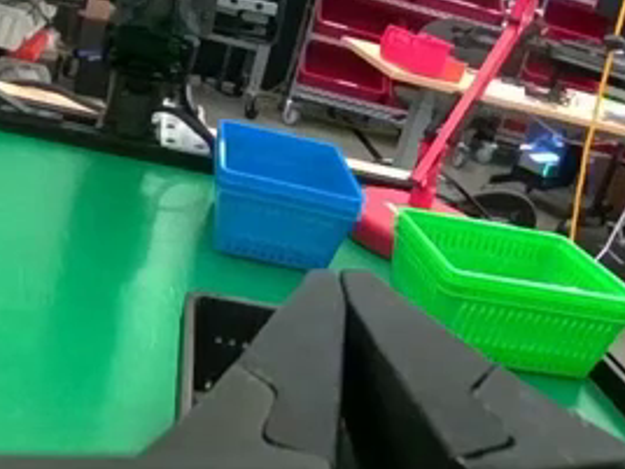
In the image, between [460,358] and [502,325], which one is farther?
[502,325]

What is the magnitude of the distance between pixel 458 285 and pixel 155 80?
0.383 metres

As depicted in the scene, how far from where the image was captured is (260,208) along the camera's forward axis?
0.565 metres

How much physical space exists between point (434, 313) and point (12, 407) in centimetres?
27.9

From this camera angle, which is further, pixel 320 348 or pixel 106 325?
pixel 106 325

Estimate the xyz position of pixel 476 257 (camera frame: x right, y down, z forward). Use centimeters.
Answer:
(12.5, 1.7, 59.5)

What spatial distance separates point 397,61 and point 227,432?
265.0cm

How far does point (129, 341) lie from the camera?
1.435ft

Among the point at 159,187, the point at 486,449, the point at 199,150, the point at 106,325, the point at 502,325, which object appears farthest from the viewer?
the point at 199,150

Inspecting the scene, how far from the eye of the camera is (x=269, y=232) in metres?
0.575

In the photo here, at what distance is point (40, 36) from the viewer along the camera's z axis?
2868mm

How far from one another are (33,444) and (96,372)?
0.069 metres

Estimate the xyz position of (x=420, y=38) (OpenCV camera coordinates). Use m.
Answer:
(0.369, -0.678, 2.589)

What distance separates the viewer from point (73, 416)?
364 millimetres

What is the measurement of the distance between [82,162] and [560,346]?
1.421ft

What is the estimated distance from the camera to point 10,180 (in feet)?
1.958

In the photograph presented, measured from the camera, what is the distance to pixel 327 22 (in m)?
4.451

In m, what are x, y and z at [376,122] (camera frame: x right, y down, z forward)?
(0.395, -0.713, 4.775)

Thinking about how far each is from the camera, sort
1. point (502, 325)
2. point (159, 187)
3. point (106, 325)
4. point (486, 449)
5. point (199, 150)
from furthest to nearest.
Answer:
point (199, 150) → point (159, 187) → point (502, 325) → point (106, 325) → point (486, 449)

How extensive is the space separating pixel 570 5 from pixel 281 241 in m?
4.510

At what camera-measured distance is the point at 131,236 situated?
567mm

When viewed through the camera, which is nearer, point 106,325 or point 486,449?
point 486,449

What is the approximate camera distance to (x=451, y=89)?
2.513m
